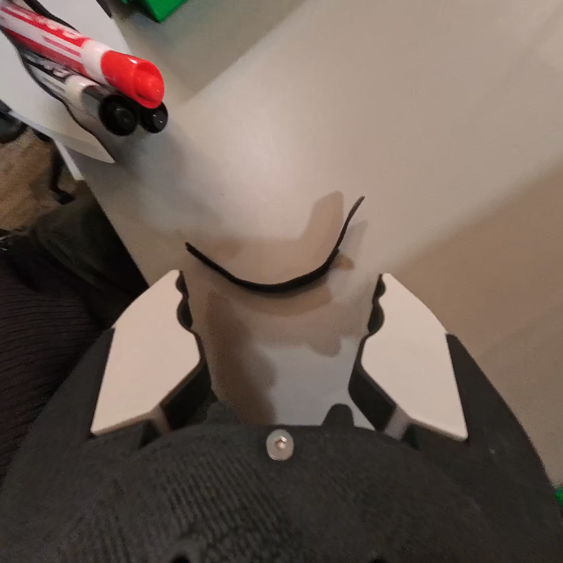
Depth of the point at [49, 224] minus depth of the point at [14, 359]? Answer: 11.2 cm
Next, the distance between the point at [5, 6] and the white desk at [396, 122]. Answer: 23.6 cm
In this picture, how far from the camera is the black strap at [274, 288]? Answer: 16.3 cm
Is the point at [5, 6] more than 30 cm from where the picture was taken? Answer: Nope
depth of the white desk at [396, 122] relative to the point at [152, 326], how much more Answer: 8.5 cm
